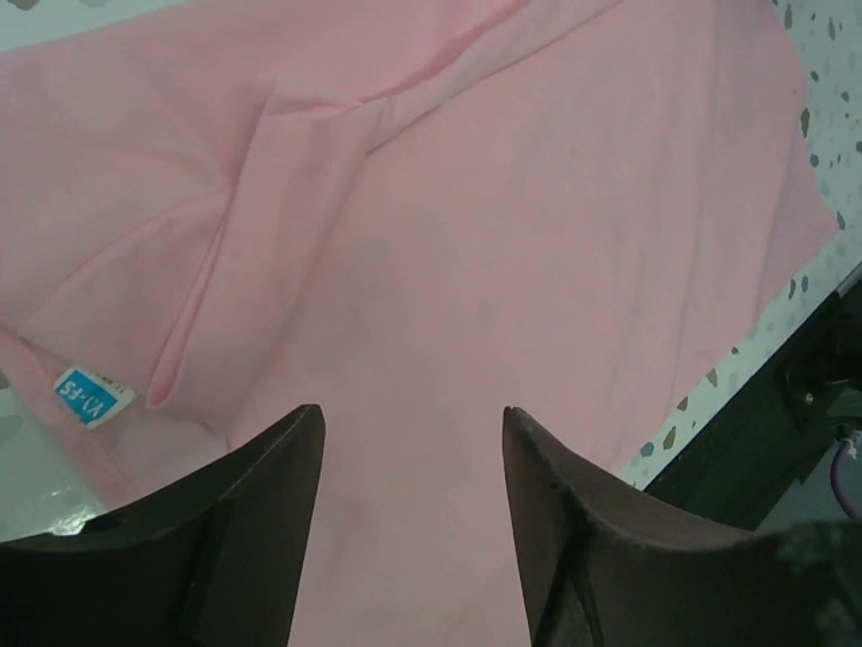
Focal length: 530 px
Looking through the camera, the pink cloth is about 28 cm away.
The real-world distance between the pink cloth seen at x=418, y=216 and the small neck label seen at x=94, y=396 is approximately 17 cm.
The small neck label appears at a camera distance of 21 cm.
